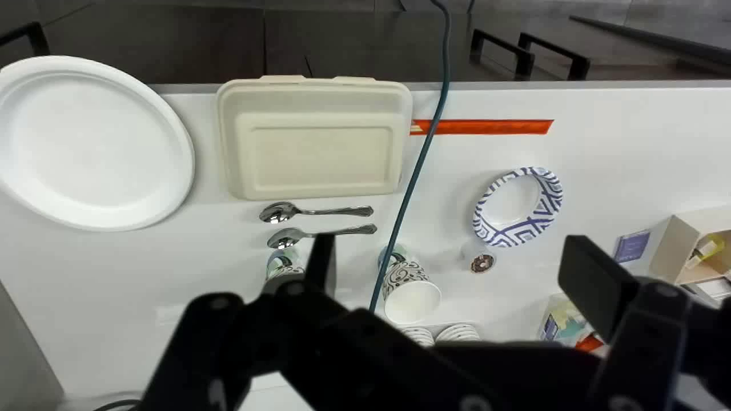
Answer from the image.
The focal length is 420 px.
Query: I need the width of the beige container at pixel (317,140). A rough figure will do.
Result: 0.14 m
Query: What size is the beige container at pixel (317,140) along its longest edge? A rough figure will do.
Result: 0.22 m
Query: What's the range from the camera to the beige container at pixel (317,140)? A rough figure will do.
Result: 0.47 m
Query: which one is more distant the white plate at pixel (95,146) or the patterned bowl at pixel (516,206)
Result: The patterned bowl
